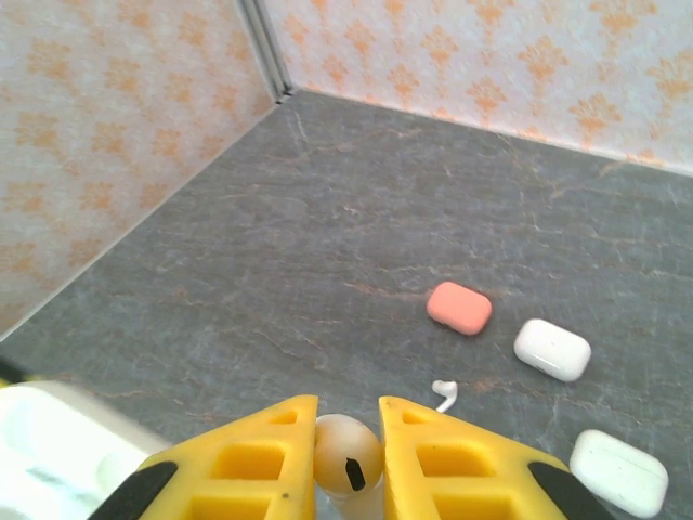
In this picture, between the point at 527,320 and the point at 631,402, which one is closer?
the point at 631,402

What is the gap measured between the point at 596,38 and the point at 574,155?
13.5 cm

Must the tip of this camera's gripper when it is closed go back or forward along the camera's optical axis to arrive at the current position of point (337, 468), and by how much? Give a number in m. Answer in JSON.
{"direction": "back", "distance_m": 0.017}

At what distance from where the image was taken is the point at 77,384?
1.595 ft

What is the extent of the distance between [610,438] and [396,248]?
0.278 meters

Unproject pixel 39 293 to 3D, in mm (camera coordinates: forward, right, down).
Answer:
(652, -484, 57)

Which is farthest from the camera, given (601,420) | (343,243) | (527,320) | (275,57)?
(275,57)

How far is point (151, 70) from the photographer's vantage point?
664mm

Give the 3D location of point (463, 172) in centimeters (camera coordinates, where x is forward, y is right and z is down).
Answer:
(56.3, 15.1, -11.1)

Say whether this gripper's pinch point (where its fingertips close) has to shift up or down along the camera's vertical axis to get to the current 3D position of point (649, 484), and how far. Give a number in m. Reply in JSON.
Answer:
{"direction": "down", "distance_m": 0.125}

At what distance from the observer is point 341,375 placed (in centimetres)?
42.0

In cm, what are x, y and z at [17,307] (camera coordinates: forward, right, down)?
(63.3, -50.3, 7.7)

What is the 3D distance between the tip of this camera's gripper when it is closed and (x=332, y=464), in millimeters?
17

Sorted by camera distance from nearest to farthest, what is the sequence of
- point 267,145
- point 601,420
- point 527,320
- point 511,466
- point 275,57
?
point 511,466 < point 601,420 < point 527,320 < point 267,145 < point 275,57

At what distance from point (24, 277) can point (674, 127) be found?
0.890 m

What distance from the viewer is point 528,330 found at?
15.21 inches

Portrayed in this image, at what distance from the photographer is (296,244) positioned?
0.548 meters

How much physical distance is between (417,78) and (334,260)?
0.335 m

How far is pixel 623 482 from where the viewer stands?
0.300 metres

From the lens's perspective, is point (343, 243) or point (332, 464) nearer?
point (332, 464)

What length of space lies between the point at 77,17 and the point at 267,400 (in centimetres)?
56.5

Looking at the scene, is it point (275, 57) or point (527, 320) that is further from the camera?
point (275, 57)

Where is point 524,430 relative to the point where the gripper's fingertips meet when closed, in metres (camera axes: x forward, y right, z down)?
(0.260, 0.146, 0.111)

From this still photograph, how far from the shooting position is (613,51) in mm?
465

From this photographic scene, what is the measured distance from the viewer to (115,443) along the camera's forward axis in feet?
0.353

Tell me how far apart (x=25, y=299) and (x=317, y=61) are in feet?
2.021

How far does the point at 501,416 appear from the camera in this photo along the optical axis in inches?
14.31
